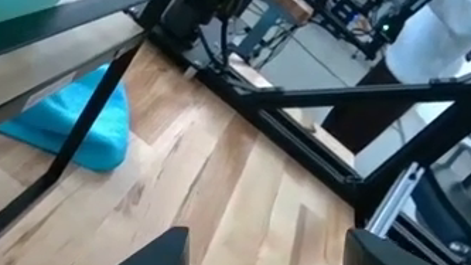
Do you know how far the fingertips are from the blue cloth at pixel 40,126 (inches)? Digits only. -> 12.5
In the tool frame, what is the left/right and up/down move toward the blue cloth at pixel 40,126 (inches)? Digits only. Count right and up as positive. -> [-6.6, -1.5]
